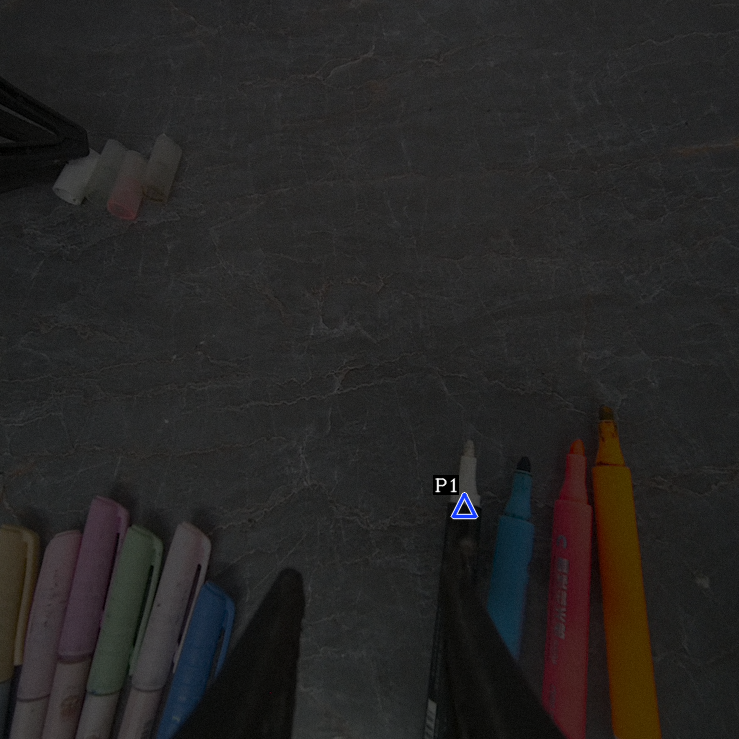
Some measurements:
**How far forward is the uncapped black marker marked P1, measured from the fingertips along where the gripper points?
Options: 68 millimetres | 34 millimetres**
68 millimetres

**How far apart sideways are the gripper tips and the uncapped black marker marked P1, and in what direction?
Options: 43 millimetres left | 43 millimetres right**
43 millimetres right

